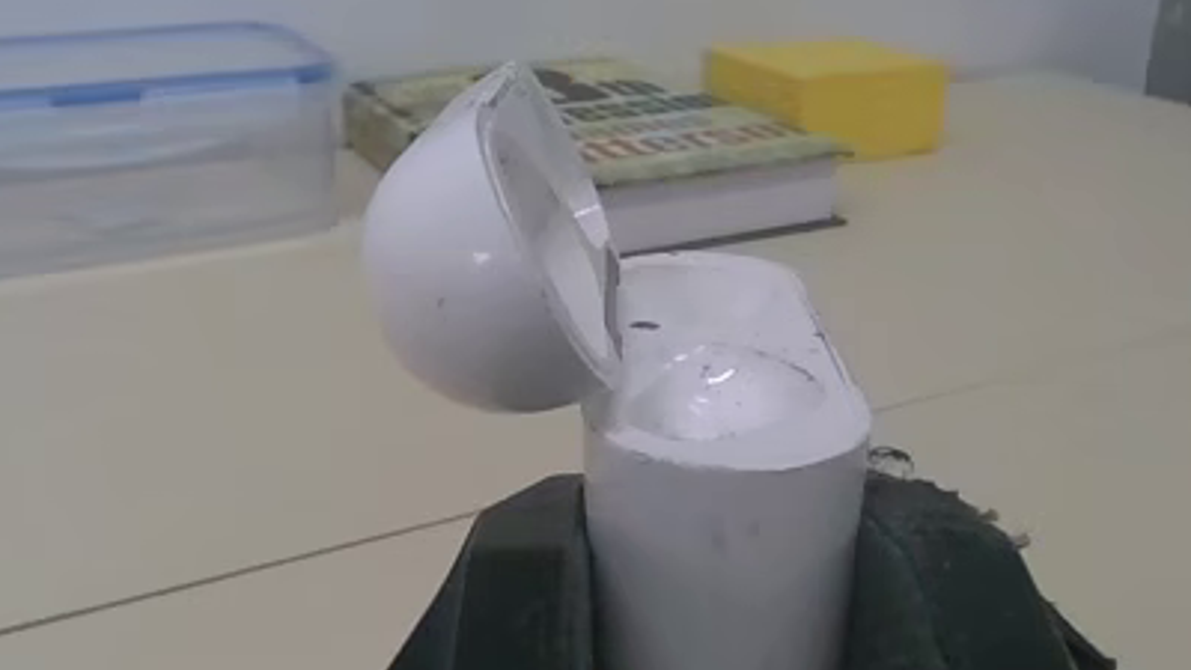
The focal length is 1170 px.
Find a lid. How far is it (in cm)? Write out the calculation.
Location: (486, 236)
Edges: (441, 113), (540, 409)
Size in pixels = √((540 - 441)² + (409 - 113)²) = 312 px
Actual size ≈ 2.1 cm
Distance = focal length · actual size / size in pixels = 1170 · 2.1 / 312 = 7.9 cm
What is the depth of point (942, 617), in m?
0.070
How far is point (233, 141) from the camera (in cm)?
48.9
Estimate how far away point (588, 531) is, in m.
0.085
